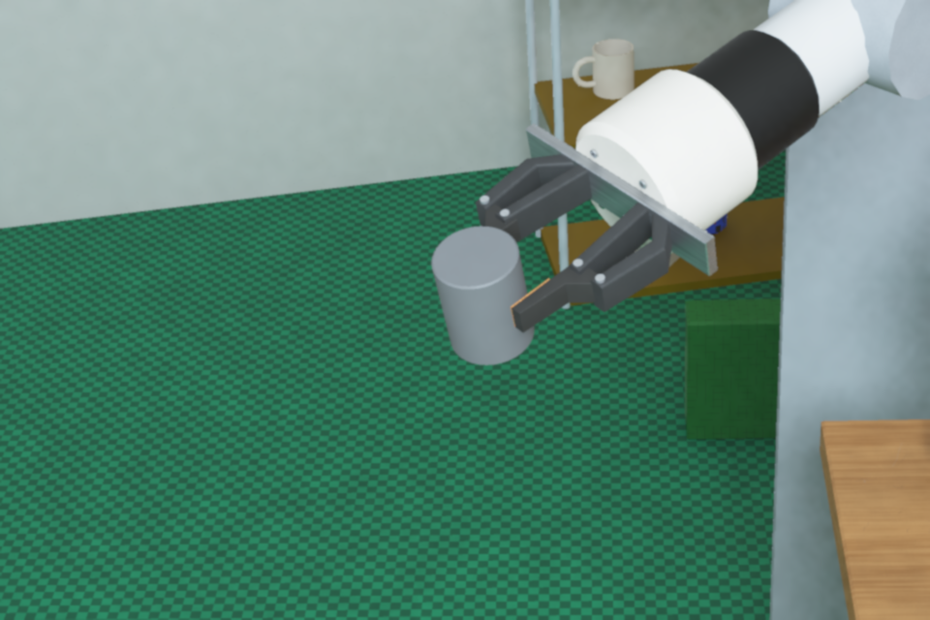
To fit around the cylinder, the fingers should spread 39 millimetres.
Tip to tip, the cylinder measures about 65 millimetres.
